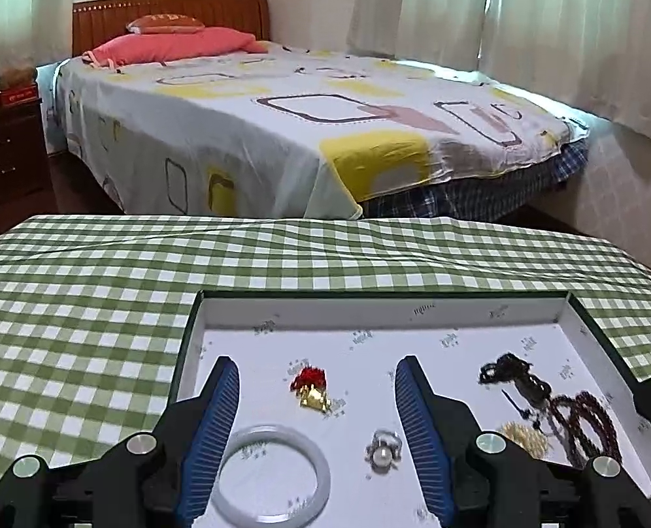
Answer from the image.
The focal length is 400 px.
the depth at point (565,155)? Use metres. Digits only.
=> 1.222
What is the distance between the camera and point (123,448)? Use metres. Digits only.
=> 0.070
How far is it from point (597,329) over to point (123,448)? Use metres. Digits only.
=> 0.341
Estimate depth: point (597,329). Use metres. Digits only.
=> 0.278
